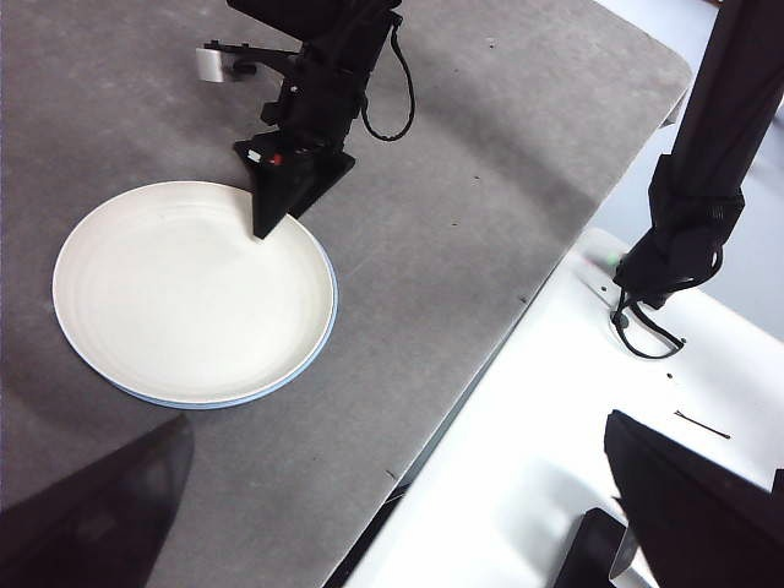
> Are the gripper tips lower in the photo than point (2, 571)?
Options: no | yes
no
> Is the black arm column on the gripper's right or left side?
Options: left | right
right
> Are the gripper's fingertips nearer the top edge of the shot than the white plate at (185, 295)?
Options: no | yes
no
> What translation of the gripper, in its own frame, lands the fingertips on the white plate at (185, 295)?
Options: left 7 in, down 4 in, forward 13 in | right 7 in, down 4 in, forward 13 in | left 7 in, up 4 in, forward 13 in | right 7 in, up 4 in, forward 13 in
left 7 in, down 4 in, forward 13 in
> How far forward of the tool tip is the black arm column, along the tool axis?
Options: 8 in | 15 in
15 in
